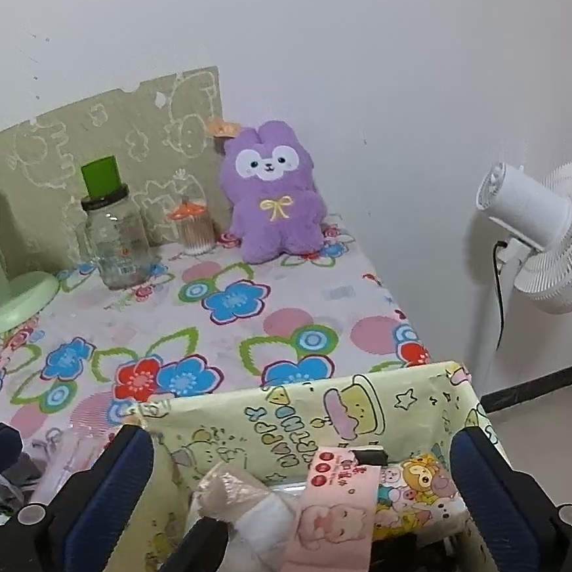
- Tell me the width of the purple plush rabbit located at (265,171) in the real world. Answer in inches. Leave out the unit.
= 4.8
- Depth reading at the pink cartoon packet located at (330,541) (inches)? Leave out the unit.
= 6.6
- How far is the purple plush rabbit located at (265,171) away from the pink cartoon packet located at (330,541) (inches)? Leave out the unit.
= 19.1
